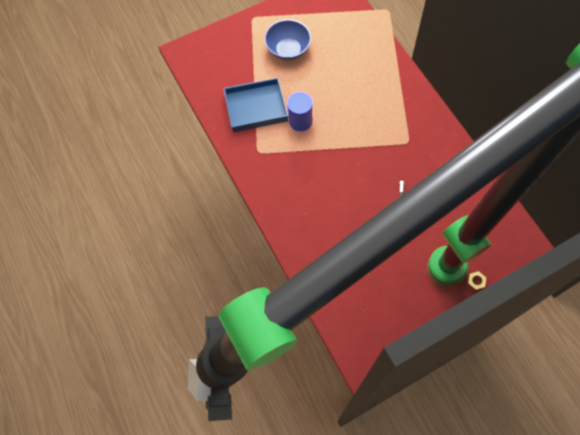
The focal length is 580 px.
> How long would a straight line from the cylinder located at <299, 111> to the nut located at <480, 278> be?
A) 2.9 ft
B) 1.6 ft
B
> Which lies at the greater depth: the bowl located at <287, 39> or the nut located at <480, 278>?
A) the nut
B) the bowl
B
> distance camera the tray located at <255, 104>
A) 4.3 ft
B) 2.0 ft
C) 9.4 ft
A
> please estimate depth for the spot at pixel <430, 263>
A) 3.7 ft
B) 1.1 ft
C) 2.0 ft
A
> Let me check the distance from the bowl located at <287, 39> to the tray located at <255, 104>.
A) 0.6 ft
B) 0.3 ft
A
